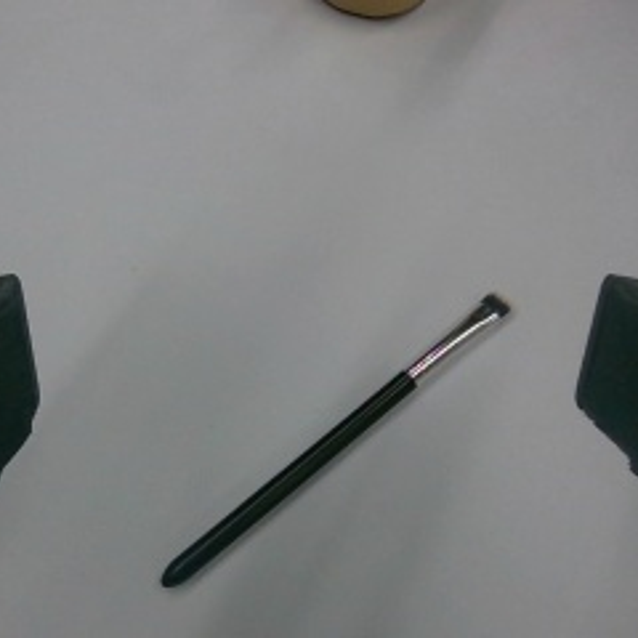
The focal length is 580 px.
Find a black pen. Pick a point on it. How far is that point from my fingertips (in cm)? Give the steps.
Where the fingertips would meet: at (317, 329), depth: about 11.2 cm
Black pen: at (490, 312), depth: about 20.8 cm
Forward = object depth - fingertip depth = 20.8 - 11.2 = 9.6 cm
Right of the fingertips: about 7.1 cm
Down from the fingertips: about -0.4 cm
Distance = sqrt(forward^2 + right^2 + down^2) = sqrt(9.6^2 + 7.1^2 + (-0.4)^2) = 11.9 cm
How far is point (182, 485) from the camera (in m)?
0.193
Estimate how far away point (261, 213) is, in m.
0.239
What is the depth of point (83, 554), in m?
0.186
